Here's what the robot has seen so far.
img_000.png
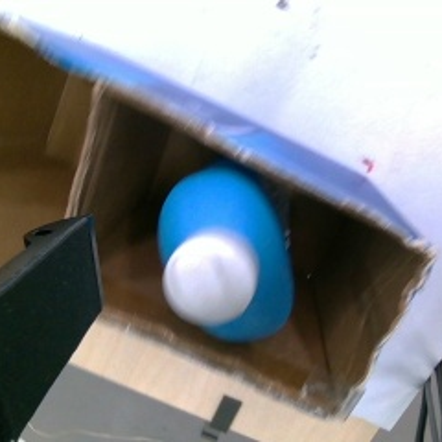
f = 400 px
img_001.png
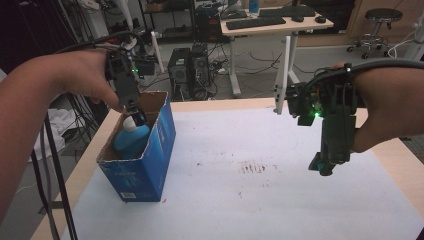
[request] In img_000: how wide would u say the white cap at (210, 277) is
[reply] Roughly 3.1 cm.
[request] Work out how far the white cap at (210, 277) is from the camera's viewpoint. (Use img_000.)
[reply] Close to 13.2 cm.
